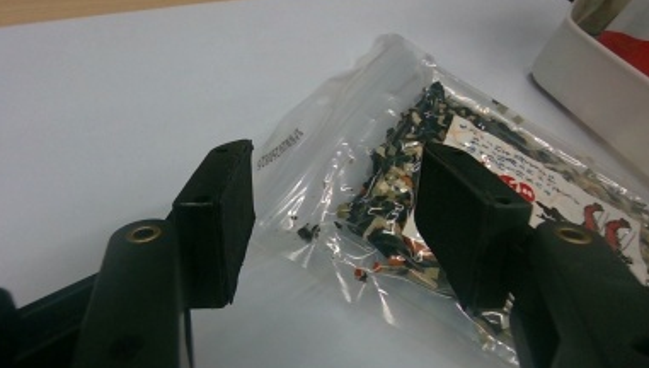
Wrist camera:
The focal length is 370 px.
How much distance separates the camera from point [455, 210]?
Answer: About 92 mm
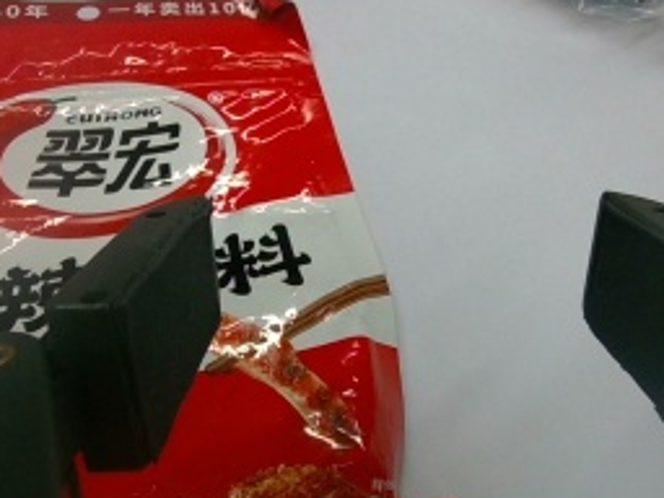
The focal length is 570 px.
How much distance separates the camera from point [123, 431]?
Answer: About 77 mm
